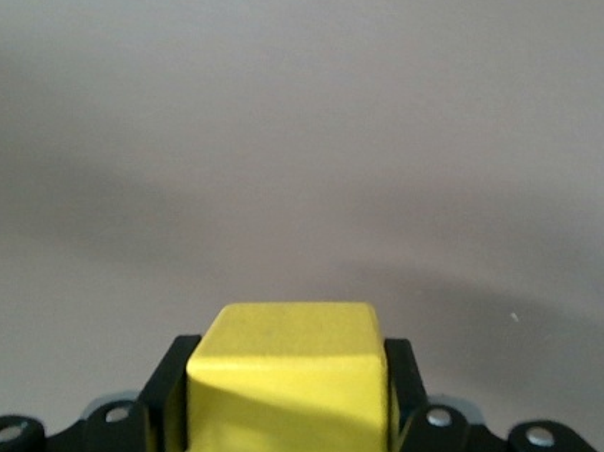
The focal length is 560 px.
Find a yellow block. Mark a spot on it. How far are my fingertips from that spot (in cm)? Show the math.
Where the fingertips would meet: pixel (296, 368), depth ≈ 16.4 cm
Yellow block: pixel (286, 394), depth ≈ 13.1 cm
Ahead = object depth − fingertip depth = 13.1 − 16.4 = -3.3 cm
Right of the fingertips ≈ 0.0 cm
Down from the fingertips ≈ -0.6 cm
Straight-line distance = √(ahead² + right² + down²) = √((-3.3)² + 0.0² + (-0.6)²) = 3.4 cm
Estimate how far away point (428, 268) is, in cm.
33.9
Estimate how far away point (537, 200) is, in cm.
32.4
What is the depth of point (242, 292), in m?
0.357
